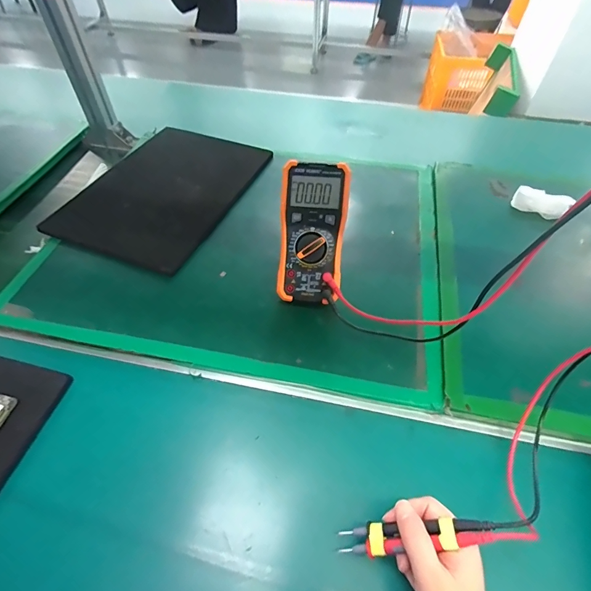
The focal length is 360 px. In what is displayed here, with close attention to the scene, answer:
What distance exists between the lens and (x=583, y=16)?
107.8 centimetres

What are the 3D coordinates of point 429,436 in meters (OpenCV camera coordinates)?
(0.149, 0.156, 0.402)

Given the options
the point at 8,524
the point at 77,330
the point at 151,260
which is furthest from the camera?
the point at 151,260

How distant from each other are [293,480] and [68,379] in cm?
29.0

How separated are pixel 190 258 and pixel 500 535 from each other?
473 mm

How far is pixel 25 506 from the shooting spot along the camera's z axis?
363 mm

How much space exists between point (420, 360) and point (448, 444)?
9.6 centimetres

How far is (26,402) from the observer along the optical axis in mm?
411

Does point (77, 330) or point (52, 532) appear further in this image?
point (77, 330)

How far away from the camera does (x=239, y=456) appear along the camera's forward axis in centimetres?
41.6

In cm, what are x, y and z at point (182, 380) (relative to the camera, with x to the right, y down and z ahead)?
(-13.7, 10.3, 43.9)

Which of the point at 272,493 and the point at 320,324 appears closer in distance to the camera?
the point at 272,493

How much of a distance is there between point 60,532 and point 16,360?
0.209 metres

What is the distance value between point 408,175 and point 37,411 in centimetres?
66.3

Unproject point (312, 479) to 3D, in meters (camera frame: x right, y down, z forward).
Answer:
(0.019, 0.204, 0.400)

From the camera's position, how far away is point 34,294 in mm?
499

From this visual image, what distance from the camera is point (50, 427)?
0.404 metres

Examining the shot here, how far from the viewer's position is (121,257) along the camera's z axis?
546mm

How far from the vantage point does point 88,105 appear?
67.0 cm

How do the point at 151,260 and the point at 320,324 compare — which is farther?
the point at 151,260

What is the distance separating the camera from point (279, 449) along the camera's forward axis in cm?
41.6

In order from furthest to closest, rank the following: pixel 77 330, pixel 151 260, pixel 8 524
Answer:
1. pixel 151 260
2. pixel 77 330
3. pixel 8 524

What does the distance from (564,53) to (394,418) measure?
4.547 ft
